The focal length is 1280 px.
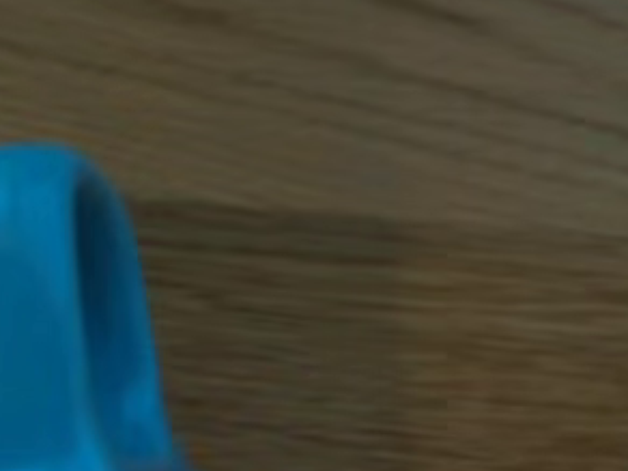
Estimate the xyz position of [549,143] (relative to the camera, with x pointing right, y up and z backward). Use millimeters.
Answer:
(36, 14, -205)

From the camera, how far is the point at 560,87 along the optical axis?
0.205 metres

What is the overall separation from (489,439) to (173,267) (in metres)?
0.056

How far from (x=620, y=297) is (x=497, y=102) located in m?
0.036

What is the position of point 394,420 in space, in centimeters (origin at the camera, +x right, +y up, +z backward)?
(1.2, -2.9, -20.4)

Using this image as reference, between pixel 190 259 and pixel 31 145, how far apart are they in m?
0.031

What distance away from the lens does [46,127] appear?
0.661 feet

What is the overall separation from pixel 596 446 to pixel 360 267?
1.77 inches

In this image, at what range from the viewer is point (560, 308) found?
0.673 ft

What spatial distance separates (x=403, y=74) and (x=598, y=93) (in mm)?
30

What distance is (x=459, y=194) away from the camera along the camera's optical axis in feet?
0.671

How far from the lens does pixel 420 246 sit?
8.04 inches

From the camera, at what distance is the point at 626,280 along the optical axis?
0.206m

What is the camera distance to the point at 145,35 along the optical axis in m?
0.202

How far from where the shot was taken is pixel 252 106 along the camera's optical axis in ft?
0.667

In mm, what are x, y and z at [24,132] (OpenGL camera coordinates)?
(-46, 16, -201)

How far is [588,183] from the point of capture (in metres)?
0.206
